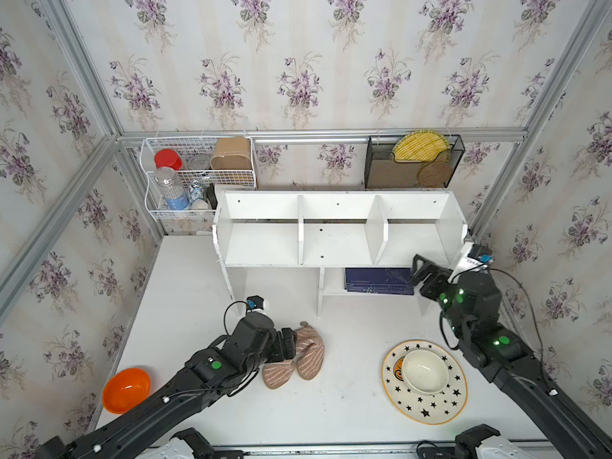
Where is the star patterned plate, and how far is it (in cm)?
(440, 408), 82.1 cm
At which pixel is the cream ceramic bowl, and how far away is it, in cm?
(424, 371), 87.9 cm
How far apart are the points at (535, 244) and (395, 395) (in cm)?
62.8
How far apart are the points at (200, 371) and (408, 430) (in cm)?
55.3
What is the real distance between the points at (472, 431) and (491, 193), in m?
0.796
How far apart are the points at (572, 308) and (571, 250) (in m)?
0.154
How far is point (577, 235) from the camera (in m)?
0.856
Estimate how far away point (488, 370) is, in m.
0.535
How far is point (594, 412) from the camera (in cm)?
79.2
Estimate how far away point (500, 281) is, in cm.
115.6
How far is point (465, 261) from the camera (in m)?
0.654
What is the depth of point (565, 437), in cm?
44.3
